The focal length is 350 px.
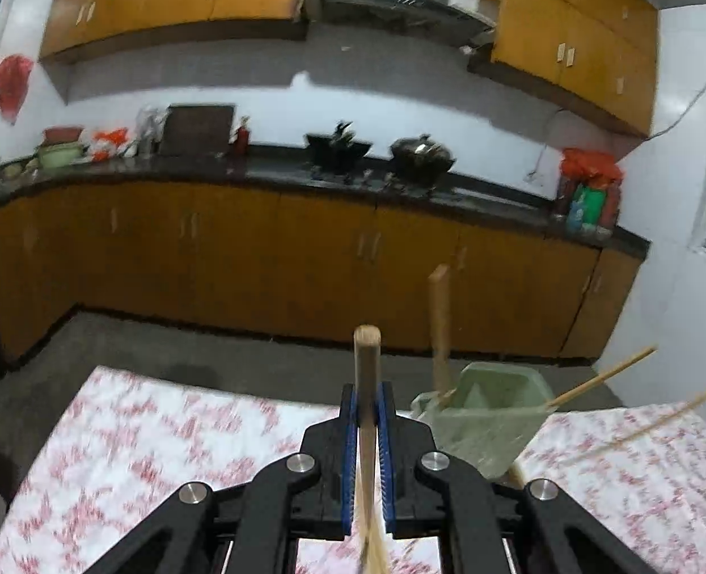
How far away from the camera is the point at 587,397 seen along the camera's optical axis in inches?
60.51

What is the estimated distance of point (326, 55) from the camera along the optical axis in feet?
5.244

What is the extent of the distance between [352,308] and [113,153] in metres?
1.665

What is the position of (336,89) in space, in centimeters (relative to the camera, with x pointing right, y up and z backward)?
(-9.7, 106.5, -167.8)

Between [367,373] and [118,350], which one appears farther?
[118,350]

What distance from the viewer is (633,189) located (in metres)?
1.593

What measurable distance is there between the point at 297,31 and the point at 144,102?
1004 millimetres

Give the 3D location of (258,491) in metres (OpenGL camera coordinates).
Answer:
(-0.021, -0.044, -0.065)

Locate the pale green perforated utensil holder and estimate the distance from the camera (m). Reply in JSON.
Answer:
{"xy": [488, 420], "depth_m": 0.281}

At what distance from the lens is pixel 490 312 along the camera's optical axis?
160.0 cm

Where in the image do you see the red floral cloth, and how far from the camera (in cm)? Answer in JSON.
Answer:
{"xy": [142, 471], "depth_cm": 29.3}

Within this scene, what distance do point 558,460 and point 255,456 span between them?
41.4cm

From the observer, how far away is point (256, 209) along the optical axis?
1.359 metres

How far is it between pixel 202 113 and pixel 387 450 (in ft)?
6.675

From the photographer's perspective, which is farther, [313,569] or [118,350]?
[118,350]

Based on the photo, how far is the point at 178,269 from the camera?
4.751 ft

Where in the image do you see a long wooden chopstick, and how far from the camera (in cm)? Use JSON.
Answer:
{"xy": [367, 369], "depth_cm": 11.1}

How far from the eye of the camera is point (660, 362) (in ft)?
4.204

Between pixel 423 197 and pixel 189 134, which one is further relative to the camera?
pixel 189 134

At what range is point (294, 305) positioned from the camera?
1.547 metres
